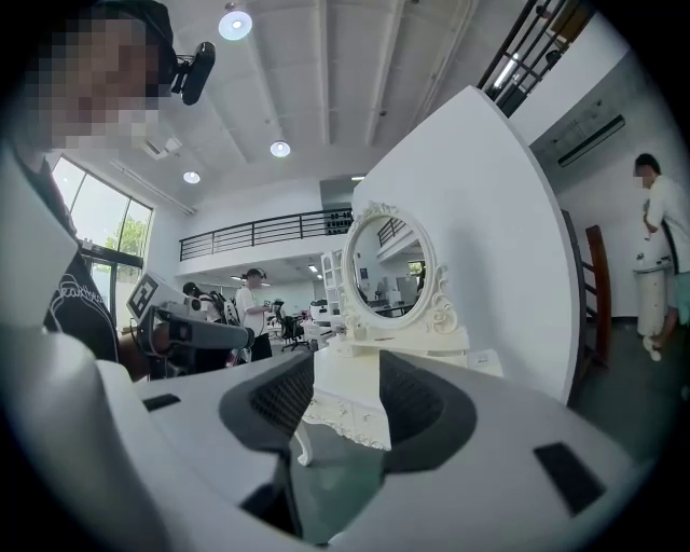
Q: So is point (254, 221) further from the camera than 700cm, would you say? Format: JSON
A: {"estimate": false}
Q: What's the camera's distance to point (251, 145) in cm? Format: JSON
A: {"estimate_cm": 364}
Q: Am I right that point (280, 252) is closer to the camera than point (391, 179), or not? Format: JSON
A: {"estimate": false}
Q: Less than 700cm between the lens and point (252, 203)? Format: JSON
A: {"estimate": true}
